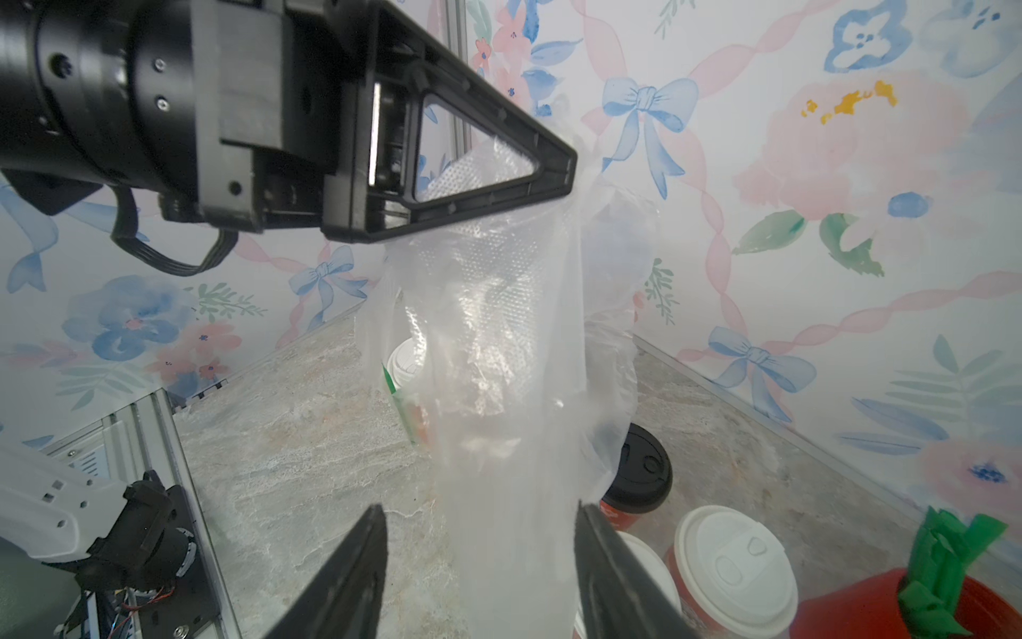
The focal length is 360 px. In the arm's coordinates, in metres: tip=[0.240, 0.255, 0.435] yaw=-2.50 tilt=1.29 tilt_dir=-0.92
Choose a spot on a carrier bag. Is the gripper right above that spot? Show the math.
Carrier bag: pixel (498, 332)
Going straight down, the gripper lands: below the image
Error right in the image ≈ 0.002 m
Error up in the image ≈ 0.066 m
Image right, in the arm's axes = (cos(yaw), sin(yaw)) = (cos(-2.50), sin(-2.50)) = (-0.801, -0.598)
Image up, in the arm's axes = (-sin(yaw), cos(yaw)) = (0.598, -0.801)
Move = error right × image right + error up × image up = 0.002 × (-0.801, -0.598) + 0.066 × (0.598, -0.801) = (0.038, -0.054) m
Target = tip + move = (0.240, 0.255) + (0.038, -0.054) = (0.278, 0.201) m
Distance to move = √(0.038² + (-0.054)²) = 0.066 m
Lined up (within 0.02 m)? 0.066 ≥ 0.02, so no
